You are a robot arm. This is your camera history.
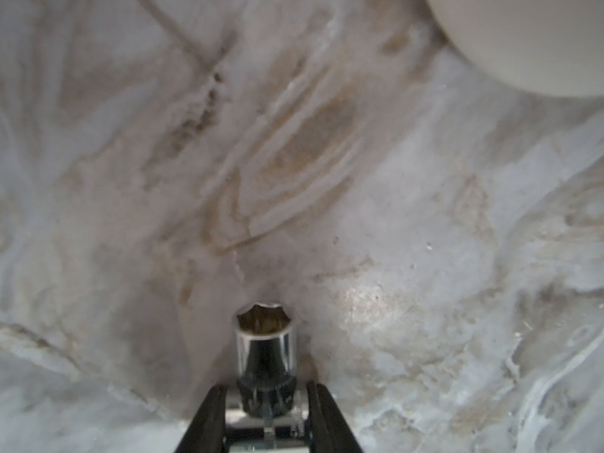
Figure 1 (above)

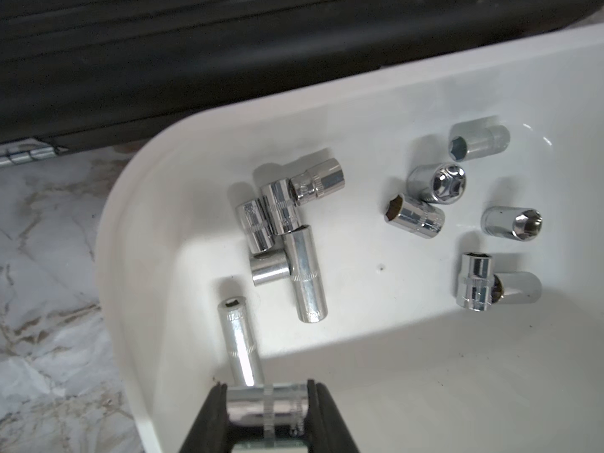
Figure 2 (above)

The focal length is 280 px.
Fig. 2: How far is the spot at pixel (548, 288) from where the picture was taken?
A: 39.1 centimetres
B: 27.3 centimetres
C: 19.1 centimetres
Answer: C
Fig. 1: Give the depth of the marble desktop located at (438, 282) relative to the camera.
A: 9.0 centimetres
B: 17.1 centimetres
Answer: A
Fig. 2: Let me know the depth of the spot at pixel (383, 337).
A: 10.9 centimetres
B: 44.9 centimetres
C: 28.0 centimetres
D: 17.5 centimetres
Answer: D
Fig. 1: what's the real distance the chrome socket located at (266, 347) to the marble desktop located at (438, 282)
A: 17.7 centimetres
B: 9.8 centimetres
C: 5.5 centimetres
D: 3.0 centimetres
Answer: C
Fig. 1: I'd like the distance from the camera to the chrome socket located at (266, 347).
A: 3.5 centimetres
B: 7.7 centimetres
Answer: B
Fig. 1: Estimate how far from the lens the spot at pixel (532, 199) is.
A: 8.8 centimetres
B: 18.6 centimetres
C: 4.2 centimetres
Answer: A
